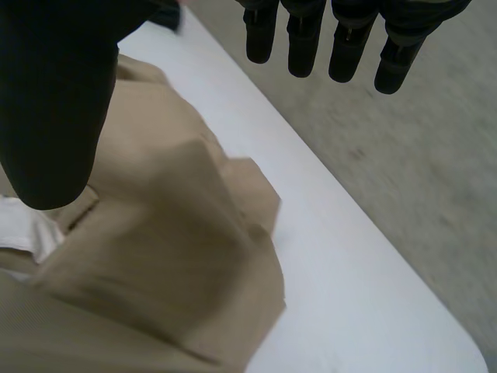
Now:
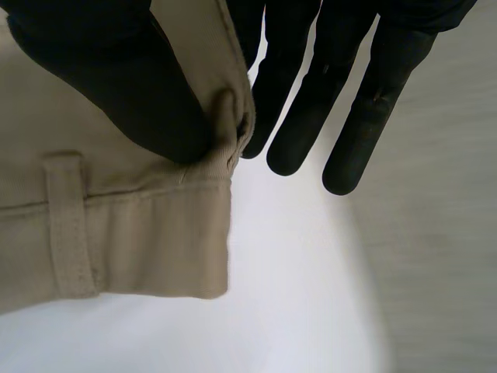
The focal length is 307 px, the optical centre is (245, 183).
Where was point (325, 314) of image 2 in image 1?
[406, 302]
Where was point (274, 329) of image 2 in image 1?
[360, 327]
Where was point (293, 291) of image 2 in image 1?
[363, 287]
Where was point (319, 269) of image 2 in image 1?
[380, 260]
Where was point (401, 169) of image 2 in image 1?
[417, 137]
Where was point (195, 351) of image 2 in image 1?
[290, 362]
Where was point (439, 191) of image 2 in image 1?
[463, 142]
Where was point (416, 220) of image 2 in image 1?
[454, 178]
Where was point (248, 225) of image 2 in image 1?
[295, 235]
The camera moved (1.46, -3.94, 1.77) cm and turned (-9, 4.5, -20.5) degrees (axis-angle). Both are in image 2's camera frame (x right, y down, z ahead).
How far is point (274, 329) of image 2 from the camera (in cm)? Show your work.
Match in image 1: (360, 327)
Lens distortion: small
With the camera's turn undone = (360, 327) rotated by (9, -4.5, 20.5) degrees = (283, 294)
Disparity in y = 294 − 329 = -35 px
Pixels from centre = 294 − 183 = 111 px
Depth = (focal length × move down − pixels from centre × move ahead) ÷ disparity = (307 × (-3.94) − 111 × 1.77) ÷ (-35) = (-1209.58 − 196.47) ÷ (-35) = -1406.05 ÷ (-35) = 40.2 cm
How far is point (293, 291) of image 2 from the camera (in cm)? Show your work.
Match in image 1: (363, 287)
Lens distortion: small
With the camera's turn undone = (363, 287) rotated by (9, -4.5, 20.5) degrees = (299, 263)
Disparity in y = 263 − 291 = -28 px
Pixels from centre = 263 − 183 = 80 px
Depth = (focal length × move down − pixels from centre × move ahead) ÷ disparity = (307 × (-3.94) − 80 × 1.77) ÷ (-28) = (-1209.58 − 141.6) ÷ (-28) = -1351.18 ÷ (-28) = 48.3 cm
